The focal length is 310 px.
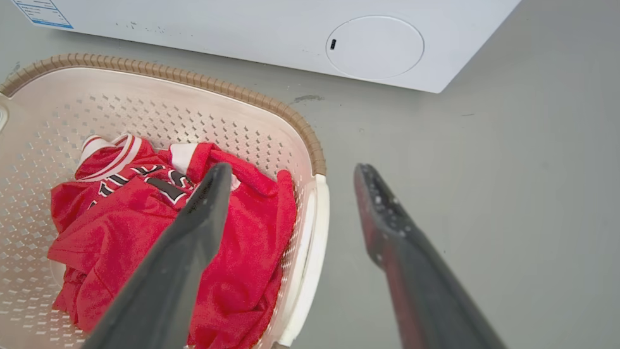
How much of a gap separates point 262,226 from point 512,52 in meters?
0.520

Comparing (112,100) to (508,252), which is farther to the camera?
(508,252)

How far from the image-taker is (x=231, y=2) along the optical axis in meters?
0.343

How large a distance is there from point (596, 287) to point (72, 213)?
0.636 m

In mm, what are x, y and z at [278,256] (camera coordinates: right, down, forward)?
(-32, 79, 307)

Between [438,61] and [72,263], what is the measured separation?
470 mm

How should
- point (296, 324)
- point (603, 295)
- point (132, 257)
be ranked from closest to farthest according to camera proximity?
point (296, 324) → point (132, 257) → point (603, 295)

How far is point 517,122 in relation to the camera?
0.489m

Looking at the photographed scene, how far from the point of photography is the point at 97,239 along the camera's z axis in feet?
0.924

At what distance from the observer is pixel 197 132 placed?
358mm

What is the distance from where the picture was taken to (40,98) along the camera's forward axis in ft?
0.894

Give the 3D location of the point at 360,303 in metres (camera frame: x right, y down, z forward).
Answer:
(0.058, 0.150, 0.379)

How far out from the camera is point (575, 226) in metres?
0.440

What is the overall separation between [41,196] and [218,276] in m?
0.213

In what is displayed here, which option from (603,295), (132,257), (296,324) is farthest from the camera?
(603,295)

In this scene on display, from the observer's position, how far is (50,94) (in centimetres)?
27.7

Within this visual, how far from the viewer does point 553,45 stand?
0.555 meters

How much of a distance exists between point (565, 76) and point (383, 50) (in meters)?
0.362

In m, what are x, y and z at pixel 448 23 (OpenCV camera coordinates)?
(0.153, -0.168, 0.345)

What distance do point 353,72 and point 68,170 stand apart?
38.4cm

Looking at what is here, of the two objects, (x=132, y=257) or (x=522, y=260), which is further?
(x=522, y=260)

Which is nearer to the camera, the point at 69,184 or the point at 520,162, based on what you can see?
the point at 69,184

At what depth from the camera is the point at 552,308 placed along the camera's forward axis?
399mm
